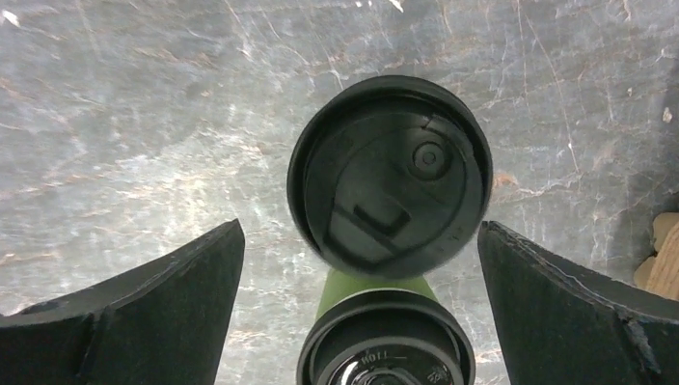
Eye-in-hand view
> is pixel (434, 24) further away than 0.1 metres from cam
Yes
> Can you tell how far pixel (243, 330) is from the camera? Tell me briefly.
In camera coordinates, pixel (243, 330) has a depth of 0.326 metres.
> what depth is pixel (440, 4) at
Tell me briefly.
From where the picture was taken, pixel (440, 4) is about 0.260 metres away.
